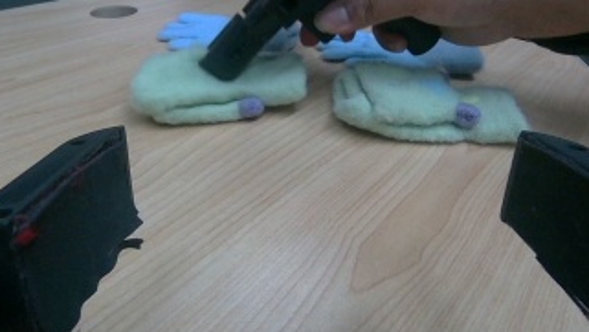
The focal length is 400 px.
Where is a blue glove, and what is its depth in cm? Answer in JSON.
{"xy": [457, 59], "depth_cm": 31.9}
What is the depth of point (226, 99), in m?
0.25
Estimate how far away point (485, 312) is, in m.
0.15
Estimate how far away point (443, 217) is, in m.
0.19
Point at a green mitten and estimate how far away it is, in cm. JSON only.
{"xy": [182, 96], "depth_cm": 23.8}
